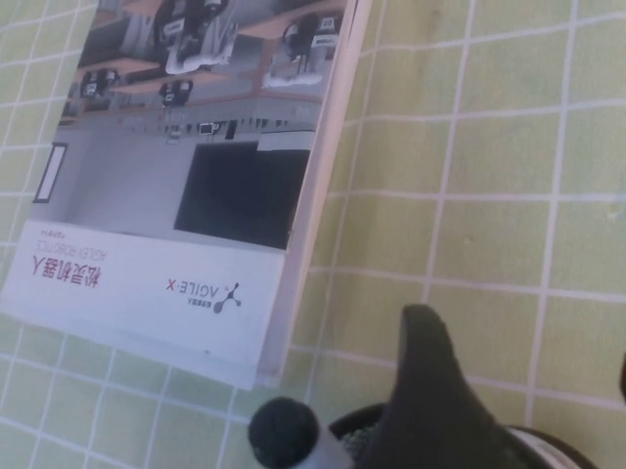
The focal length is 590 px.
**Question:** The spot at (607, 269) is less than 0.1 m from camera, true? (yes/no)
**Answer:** no

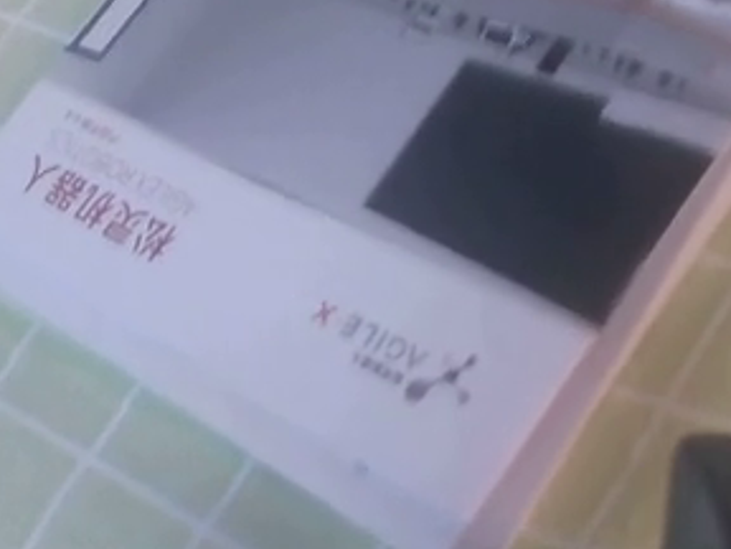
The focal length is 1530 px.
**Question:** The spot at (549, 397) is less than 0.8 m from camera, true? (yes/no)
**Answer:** yes

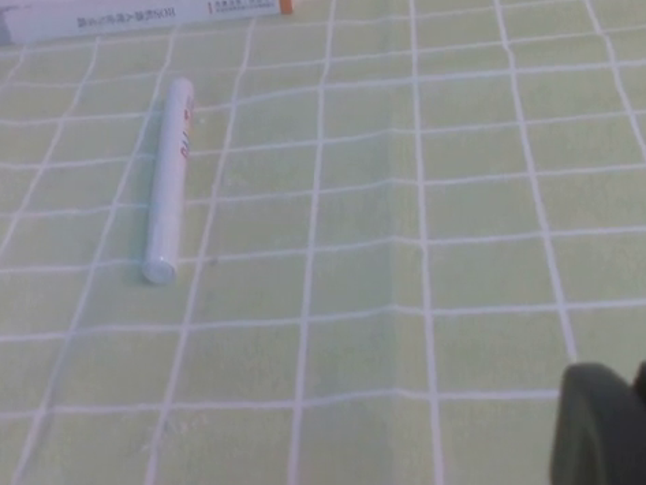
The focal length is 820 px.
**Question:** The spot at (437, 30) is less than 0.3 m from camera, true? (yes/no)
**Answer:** no

